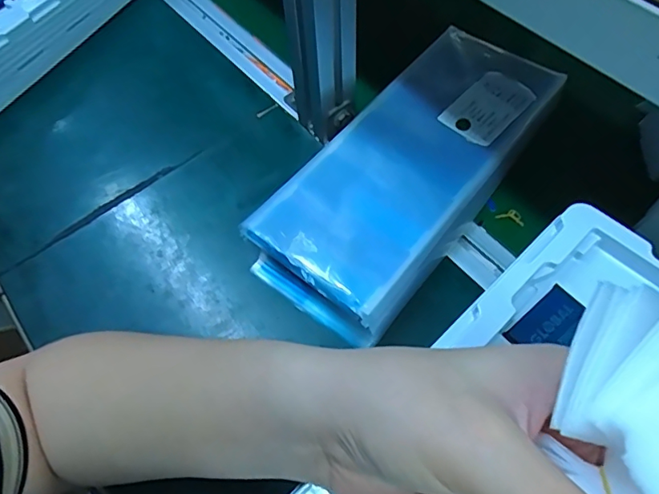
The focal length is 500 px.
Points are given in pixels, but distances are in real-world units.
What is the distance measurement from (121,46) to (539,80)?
1.510 ft

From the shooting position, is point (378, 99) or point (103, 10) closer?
point (378, 99)

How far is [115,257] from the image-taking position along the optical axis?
0.42 meters

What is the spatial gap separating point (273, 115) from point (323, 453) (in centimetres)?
38.1

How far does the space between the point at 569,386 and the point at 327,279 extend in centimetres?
24.7

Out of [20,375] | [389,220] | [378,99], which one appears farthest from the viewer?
[378,99]

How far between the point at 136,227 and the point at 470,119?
30.3cm

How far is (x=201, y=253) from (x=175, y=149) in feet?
0.42

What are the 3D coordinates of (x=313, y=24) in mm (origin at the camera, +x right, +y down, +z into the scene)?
(-12, -168, 375)

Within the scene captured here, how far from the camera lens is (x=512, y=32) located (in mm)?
501

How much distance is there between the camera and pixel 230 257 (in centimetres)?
40.8

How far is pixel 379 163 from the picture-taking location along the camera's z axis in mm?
409

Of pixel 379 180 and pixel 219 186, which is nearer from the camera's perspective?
pixel 379 180

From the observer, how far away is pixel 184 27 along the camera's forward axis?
23.10 inches

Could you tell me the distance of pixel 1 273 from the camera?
0.42m

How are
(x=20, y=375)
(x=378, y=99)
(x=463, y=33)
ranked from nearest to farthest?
(x=20, y=375)
(x=378, y=99)
(x=463, y=33)

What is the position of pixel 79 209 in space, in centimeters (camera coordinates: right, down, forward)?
(-22.7, -3.4, 45.3)

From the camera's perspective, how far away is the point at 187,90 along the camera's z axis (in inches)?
20.66

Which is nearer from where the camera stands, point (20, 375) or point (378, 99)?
point (20, 375)

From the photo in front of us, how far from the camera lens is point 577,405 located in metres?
0.12

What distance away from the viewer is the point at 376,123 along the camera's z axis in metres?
0.43

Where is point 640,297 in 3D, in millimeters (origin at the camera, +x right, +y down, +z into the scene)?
(75, 12, 120)

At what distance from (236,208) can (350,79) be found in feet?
0.49
